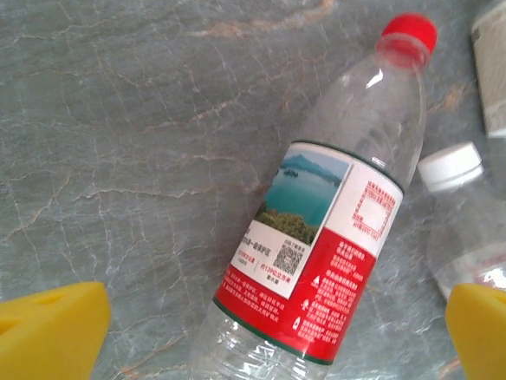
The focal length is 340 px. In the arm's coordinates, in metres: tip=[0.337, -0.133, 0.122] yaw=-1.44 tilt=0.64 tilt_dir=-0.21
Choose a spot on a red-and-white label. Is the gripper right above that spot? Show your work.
Red-and-white label: at (295, 278)
Going straight down, the gripper lands at: (245, 270)
Gap right in the image: about 0.020 m
Gap up in the image: about -0.003 m
Image right, in the arm's axes = (cos(yaw), sin(yaw)) = (cos(-1.44), sin(-1.44)) = (0.130, -0.991)
Image up, in the arm's axes = (-sin(yaw), cos(yaw)) = (0.991, 0.130)
Move = gap right * image right + gap up * image up = 0.020 * (0.130, -0.991) + (-0.003) * (0.991, 0.130) = (0.000, -0.020) m
Goal = tip + move = (0.337, -0.133) + (0.000, -0.020) = (0.337, -0.153) m
Distance to move = sqrt(0.000^2 + (-0.020)^2) = 0.02000 m
Lined up (within 0.02 m)? 0.02000 >= 0.02, so no
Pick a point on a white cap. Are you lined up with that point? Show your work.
White cap: at (453, 167)
Going straight down, the gripper lands at: (245, 270)
Gap right in the image: about 0.115 m
Gap up in the image: about 0.050 m
Image right, in the arm's axes = (cos(yaw), sin(yaw)) = (cos(-1.44), sin(-1.44)) = (0.130, -0.991)
Image up, in the arm's axes = (-sin(yaw), cos(yaw)) = (0.991, 0.130)
Move = gap right * image right + gap up * image up = 0.115 * (0.130, -0.991) + 0.050 * (0.991, 0.130) = (0.065, -0.107) m
Goal = tip + move = (0.337, -0.133) + (0.065, -0.107) = (0.402, -0.240) m
Distance to move = sqrt(0.065^2 + (-0.107)^2) = 0.125 m
Lined up (within 0.02 m)? 0.125 >= 0.02, so no
